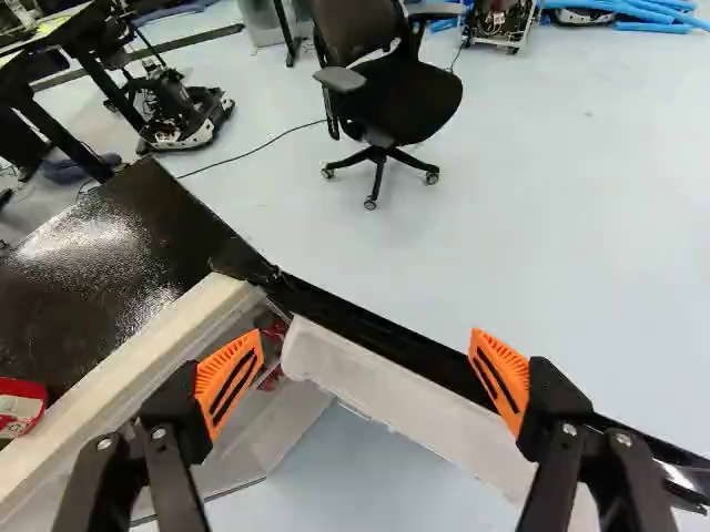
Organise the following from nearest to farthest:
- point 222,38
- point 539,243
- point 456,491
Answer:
1. point 456,491
2. point 539,243
3. point 222,38

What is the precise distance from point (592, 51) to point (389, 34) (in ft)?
6.760

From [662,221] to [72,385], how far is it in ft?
6.507

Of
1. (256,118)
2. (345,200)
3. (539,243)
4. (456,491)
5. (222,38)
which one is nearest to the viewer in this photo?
(456,491)

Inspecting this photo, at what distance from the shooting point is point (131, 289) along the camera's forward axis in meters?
0.337

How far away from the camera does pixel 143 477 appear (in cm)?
10.7

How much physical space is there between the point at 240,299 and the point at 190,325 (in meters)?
0.059

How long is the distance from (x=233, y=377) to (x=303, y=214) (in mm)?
1428

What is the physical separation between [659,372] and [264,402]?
134.4 cm

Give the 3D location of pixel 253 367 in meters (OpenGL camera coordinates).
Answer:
(-0.075, -0.059, -0.174)

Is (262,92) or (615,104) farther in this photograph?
(262,92)

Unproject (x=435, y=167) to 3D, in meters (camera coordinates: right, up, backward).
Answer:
(0.367, 0.593, -1.413)

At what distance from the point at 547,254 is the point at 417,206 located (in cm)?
64.5

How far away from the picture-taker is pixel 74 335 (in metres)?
0.312

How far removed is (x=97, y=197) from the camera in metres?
0.444

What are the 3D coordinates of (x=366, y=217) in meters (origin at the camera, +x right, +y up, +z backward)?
(-0.001, 0.325, -1.413)

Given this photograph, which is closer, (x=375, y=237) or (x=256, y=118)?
(x=375, y=237)

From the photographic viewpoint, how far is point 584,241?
119.7 cm

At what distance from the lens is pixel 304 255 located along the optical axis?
1339mm

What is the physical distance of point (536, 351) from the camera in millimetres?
993

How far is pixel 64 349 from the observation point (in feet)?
0.998

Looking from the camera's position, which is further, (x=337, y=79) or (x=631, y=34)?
(x=631, y=34)

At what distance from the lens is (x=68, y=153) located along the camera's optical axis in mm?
1481
